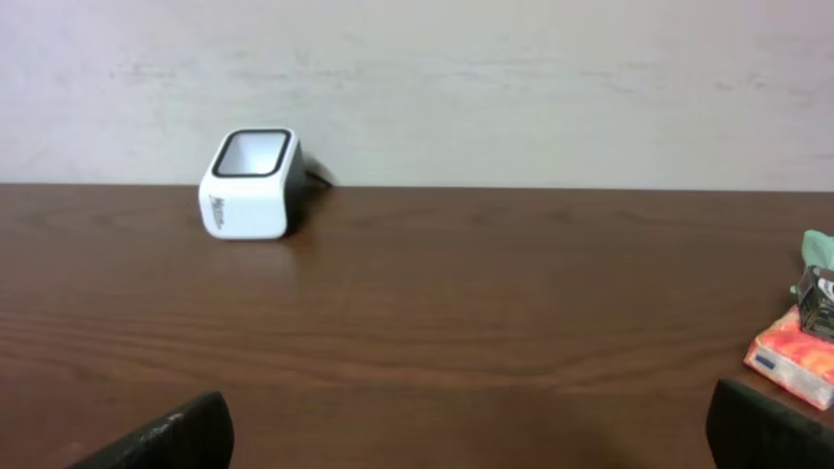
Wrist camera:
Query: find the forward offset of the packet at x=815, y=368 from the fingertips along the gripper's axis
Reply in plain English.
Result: Around 172mm to go.
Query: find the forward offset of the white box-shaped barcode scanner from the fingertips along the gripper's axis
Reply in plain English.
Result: Around 380mm to go.
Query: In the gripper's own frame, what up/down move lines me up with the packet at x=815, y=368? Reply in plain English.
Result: It's 117mm down in the gripper's frame.
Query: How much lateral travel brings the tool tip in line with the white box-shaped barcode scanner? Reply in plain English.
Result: 208mm to the left, more or less.
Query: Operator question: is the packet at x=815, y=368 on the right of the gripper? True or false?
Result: True
